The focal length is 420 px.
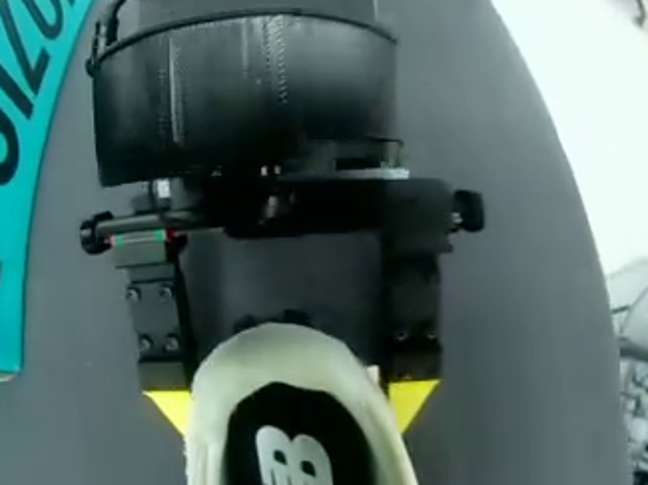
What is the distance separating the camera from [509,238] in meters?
0.24

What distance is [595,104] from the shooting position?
53.78 inches

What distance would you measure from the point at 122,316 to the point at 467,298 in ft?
0.63

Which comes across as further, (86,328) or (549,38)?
(549,38)

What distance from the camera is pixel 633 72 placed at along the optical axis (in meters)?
1.23

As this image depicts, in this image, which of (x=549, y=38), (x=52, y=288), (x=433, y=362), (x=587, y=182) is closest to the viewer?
(x=433, y=362)

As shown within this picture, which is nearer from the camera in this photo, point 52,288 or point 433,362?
point 433,362

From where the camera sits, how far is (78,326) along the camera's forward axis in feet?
0.69

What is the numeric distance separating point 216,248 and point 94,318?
8.1 cm

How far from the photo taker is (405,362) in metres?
0.15

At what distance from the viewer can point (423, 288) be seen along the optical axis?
0.15 meters

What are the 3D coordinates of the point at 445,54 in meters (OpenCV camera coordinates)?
(0.091, -0.151, 0.298)

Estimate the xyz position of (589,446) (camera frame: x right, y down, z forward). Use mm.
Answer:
(162, 113, 195)

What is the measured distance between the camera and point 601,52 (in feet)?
4.17

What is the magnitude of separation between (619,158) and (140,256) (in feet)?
5.37

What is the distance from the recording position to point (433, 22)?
12.36 inches

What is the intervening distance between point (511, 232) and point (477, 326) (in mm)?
66

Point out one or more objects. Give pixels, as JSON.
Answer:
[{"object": "shoe", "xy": [274, 340]}]
